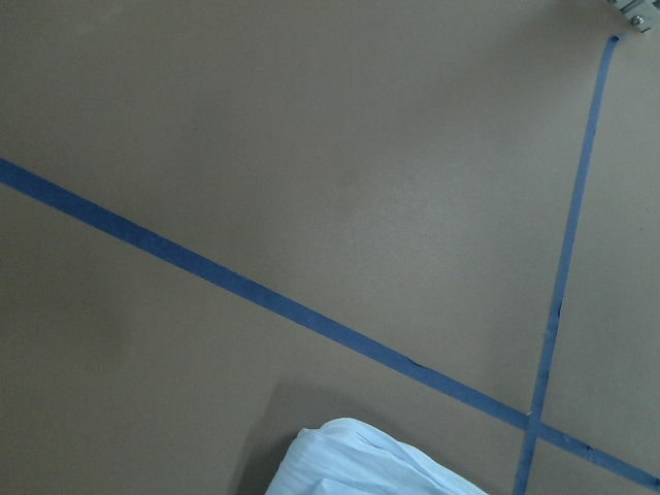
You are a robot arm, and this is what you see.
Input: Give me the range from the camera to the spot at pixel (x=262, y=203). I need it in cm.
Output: 25.7 cm.
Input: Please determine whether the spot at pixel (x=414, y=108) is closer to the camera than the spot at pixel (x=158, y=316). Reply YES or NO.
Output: NO.
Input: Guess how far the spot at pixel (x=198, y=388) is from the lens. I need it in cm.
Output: 22.5 cm.
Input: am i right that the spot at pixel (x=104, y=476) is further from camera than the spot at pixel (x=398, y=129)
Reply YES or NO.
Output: NO.
